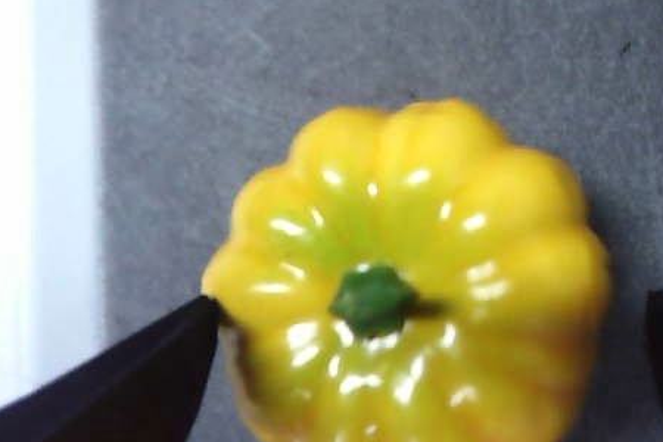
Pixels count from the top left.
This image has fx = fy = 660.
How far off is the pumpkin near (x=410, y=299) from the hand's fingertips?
0.022 meters
